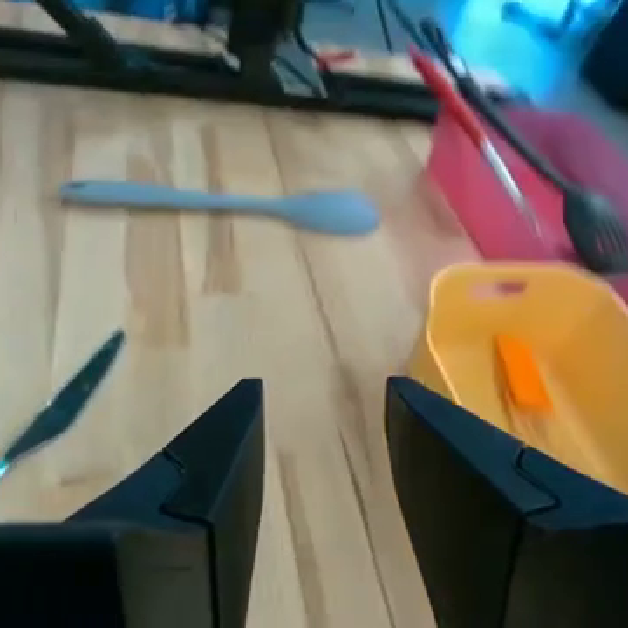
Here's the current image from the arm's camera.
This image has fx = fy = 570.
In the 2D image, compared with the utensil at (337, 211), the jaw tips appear lower.
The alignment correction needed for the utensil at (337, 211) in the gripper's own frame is 4 cm right and 4 cm down.
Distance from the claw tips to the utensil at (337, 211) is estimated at 41 cm.
